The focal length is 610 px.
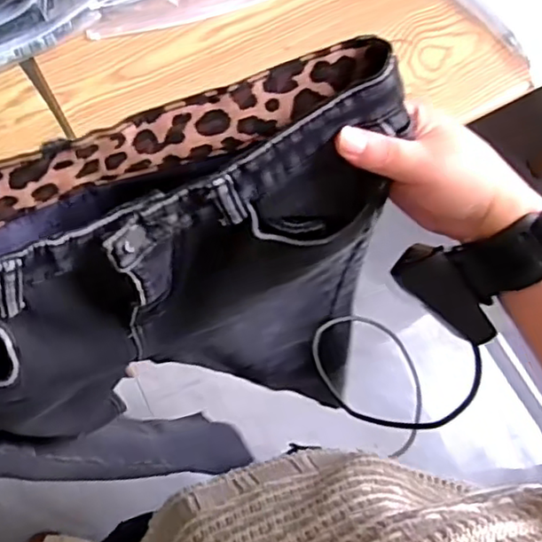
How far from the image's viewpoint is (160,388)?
138.3cm

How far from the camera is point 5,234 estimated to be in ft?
0.961

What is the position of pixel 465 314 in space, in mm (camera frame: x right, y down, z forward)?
(118, 26, 396)

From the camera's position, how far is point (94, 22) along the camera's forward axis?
2.637ft

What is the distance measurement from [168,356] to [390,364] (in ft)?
3.171

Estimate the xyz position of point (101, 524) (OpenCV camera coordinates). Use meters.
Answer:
(-0.385, 0.566, 1.343)

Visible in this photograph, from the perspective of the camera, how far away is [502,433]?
149.2cm

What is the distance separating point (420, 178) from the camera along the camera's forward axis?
342 mm

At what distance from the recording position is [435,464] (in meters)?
1.526

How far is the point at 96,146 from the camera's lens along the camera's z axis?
274 mm

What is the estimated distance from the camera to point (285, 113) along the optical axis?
1.026 ft

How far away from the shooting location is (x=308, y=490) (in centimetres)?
41.7

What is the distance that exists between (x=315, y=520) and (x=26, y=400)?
0.181m

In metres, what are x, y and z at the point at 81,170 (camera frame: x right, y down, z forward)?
(-0.092, -0.048, 0.282)

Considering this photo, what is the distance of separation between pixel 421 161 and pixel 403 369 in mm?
1173

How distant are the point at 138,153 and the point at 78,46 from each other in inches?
23.79

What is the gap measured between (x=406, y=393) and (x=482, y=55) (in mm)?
832

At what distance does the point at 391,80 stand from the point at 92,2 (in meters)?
0.613
